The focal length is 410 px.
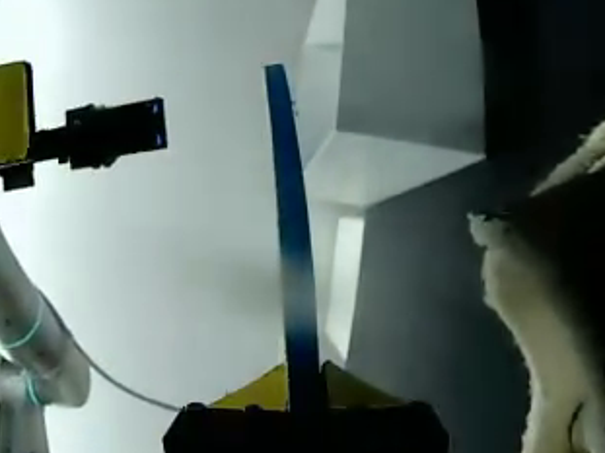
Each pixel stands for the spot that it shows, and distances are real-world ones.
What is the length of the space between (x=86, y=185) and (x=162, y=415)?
3.222ft

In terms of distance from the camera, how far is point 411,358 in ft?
1.498

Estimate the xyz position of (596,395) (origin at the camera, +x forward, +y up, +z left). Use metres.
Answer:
(0.081, -0.045, -0.077)

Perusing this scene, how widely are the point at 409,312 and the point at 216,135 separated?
4.065 feet

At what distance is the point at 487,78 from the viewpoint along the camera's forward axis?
0.340 metres

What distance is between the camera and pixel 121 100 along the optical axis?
1.495 metres

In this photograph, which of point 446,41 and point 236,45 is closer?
point 446,41

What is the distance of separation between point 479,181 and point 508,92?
0.087 metres

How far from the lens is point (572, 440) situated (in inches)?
5.98

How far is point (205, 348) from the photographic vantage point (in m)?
1.529

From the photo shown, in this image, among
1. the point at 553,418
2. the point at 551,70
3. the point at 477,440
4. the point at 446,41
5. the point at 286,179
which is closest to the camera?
the point at 286,179

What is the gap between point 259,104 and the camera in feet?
5.107

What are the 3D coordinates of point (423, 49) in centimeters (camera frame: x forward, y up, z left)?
(33.9, 16.1, -10.9)

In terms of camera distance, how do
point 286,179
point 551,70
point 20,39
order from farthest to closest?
point 20,39
point 551,70
point 286,179

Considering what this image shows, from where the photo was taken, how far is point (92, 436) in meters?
1.466

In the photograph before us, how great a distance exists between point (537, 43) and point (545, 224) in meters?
0.253

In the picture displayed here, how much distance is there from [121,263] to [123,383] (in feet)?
1.647

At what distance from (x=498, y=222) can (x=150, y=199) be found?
1549mm

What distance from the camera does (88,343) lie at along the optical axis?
1476 millimetres

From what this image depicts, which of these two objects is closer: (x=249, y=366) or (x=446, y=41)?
(x=446, y=41)

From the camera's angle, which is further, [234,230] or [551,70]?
[234,230]

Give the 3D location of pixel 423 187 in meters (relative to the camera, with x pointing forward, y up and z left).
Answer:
(0.478, 0.047, -0.144)

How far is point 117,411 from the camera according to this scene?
1.482 meters
